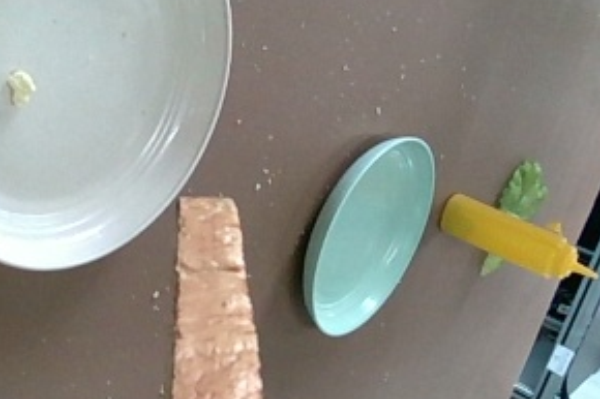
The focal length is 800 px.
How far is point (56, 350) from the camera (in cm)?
49.5
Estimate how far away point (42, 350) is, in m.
0.485
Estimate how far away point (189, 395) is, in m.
0.151
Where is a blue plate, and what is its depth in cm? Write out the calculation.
Location: (371, 224)
Endpoints: (324, 332), (408, 137)
Size in pixels = sqrt((408 - 324)**2 + (332 - 137)**2) = 212 px
Real size ~ 19.4 cm
Depth = focal length * real size / size in pixels = 800 * 19.4 / 212 = 73.2 cm
